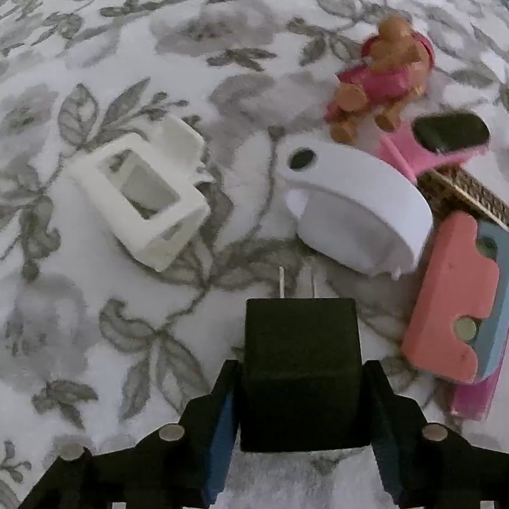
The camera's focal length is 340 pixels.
The black plug adapter, compared to the pink watch, appears on the left side in the image.
Vertical direction in the photo, the pink watch to the black plug adapter: down.
